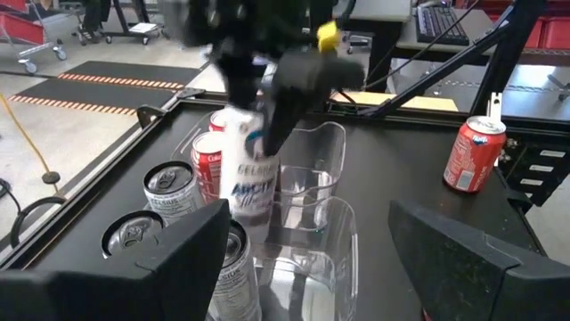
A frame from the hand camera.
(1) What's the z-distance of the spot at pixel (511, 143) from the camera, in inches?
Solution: Maybe 27.1 inches.
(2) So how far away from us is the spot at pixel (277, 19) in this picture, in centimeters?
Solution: Roughly 21.7 centimeters.
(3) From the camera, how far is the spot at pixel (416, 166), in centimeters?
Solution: That's 58.4 centimeters.
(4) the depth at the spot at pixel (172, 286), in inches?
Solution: It's about 2.6 inches away.
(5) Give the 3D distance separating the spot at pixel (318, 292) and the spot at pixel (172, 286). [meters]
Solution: Around 0.353 meters, point to point.
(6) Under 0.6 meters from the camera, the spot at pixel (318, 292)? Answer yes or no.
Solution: Yes.
